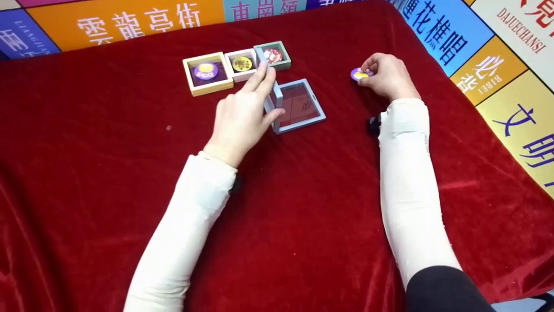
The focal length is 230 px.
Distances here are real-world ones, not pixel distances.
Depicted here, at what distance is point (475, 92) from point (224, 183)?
65.1 centimetres

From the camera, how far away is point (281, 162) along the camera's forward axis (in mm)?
429

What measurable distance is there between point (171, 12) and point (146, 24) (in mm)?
66

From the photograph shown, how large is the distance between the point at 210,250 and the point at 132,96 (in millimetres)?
355

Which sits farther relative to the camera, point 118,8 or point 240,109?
point 118,8

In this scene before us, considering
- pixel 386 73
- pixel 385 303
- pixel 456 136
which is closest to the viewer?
pixel 385 303

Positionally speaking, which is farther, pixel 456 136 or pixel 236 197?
pixel 456 136

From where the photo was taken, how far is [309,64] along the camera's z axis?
1.761 ft

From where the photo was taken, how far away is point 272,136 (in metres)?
0.452

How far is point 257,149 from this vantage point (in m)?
0.437

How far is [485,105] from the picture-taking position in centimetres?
59.3

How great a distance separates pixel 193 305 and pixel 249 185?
0.646 ft

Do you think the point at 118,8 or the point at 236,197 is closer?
the point at 236,197

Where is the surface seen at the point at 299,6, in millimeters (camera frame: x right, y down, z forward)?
(75, -414, 616)

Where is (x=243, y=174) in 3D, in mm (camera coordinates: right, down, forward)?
(-51, 26, 414)

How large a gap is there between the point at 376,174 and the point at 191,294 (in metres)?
0.369

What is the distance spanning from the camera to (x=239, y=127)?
30.8cm

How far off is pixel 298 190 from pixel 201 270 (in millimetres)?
201

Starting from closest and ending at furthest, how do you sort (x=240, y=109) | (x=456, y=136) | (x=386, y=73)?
1. (x=240, y=109)
2. (x=386, y=73)
3. (x=456, y=136)

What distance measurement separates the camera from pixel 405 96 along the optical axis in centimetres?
38.7

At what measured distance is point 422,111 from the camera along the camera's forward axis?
381mm

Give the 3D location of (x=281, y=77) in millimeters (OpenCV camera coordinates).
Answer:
(24, -187, 523)

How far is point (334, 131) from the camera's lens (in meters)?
0.463
